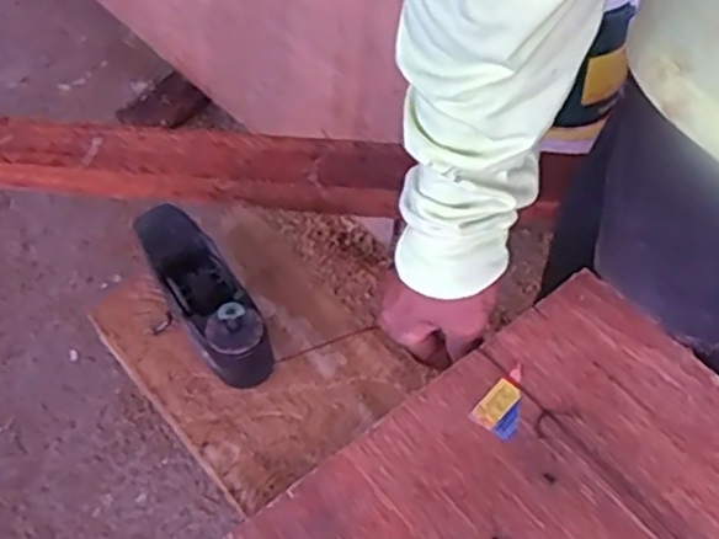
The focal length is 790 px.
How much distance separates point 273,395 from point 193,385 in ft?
0.18

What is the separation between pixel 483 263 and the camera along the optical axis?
50.5 cm

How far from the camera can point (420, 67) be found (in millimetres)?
415

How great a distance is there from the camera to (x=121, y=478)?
1050mm

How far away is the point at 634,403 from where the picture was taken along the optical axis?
499mm

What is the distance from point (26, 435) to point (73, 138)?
0.59 metres

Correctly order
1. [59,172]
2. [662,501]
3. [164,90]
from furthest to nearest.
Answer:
[164,90] → [59,172] → [662,501]

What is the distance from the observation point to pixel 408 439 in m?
0.49

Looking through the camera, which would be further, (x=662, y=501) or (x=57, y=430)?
(x=57, y=430)

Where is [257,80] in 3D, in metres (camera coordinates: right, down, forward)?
(-0.161, -0.300, 1.259)

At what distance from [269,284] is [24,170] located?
0.26 metres

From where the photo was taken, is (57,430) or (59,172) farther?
(57,430)

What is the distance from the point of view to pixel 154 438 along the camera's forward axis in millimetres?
1079

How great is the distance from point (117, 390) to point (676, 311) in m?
0.83

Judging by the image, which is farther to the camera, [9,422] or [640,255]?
[9,422]

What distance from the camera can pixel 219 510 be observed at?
101.4 cm

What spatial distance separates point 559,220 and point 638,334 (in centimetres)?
12.6

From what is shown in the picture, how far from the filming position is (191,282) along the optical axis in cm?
53.9

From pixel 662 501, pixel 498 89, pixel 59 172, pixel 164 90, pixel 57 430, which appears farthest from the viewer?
pixel 164 90

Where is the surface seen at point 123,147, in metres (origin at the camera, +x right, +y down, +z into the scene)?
(-0.196, -0.102, 0.659)

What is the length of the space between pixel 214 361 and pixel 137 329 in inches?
3.33

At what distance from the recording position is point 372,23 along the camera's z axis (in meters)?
0.97

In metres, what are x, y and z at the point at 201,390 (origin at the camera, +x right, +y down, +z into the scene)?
(-0.106, 0.081, 0.529)
